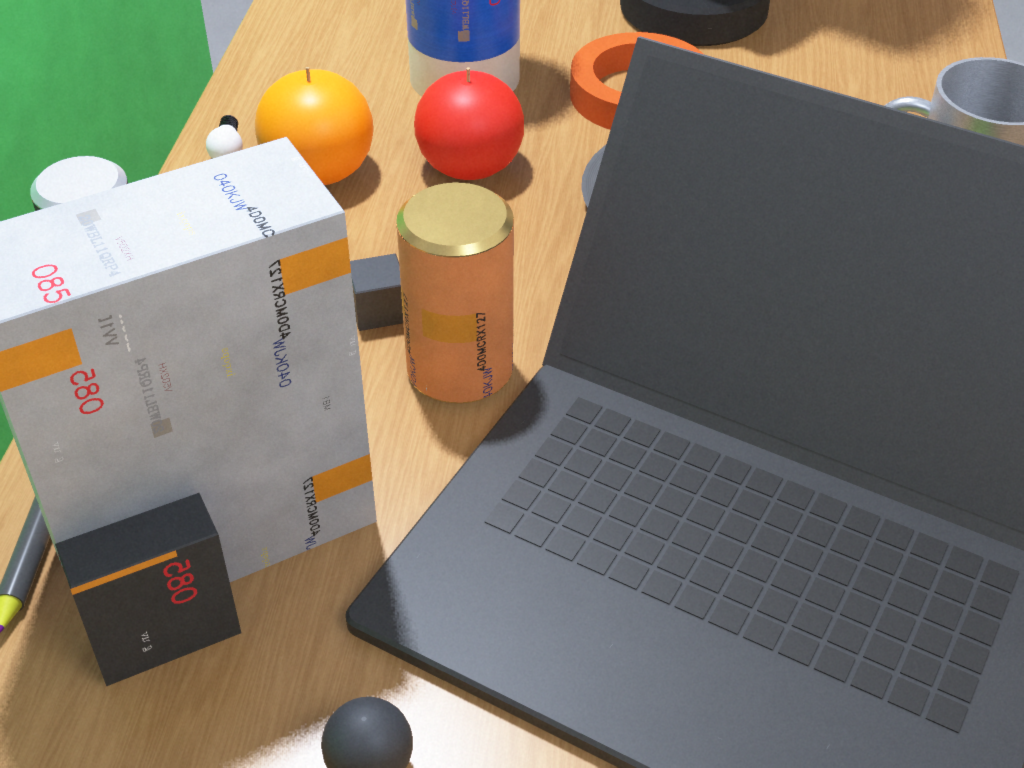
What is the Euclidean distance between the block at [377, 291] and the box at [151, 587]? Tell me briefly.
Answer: 27.0 centimetres or so.
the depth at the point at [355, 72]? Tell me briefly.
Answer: Estimated at 108.9 centimetres.
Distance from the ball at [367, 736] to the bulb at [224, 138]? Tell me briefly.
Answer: I get 52.0 centimetres.
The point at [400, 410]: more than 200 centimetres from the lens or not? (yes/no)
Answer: no
